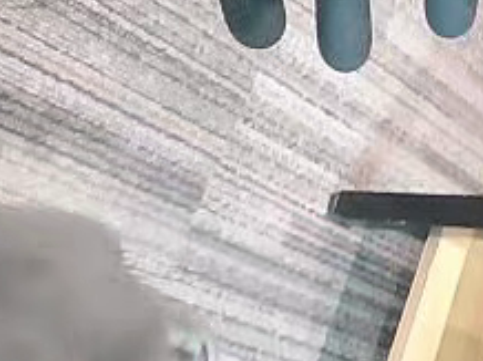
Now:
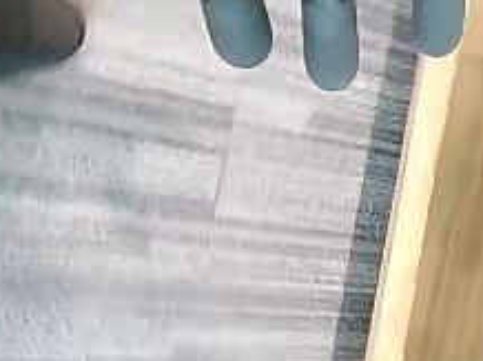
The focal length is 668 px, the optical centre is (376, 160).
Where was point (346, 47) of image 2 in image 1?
moved
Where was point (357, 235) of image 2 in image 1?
out of view
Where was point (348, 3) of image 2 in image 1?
moved
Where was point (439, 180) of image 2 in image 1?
out of view
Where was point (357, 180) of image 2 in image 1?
out of view
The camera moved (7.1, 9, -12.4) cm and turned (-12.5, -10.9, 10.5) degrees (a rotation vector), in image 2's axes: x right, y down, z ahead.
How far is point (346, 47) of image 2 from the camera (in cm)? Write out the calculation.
In image 1: it moved, so can't triangulate
Estimated depth ≈ 16.3 cm
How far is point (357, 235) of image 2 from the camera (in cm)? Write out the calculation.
In image 1: out of view, so can't triangulate
Estimated depth ≈ 63.2 cm
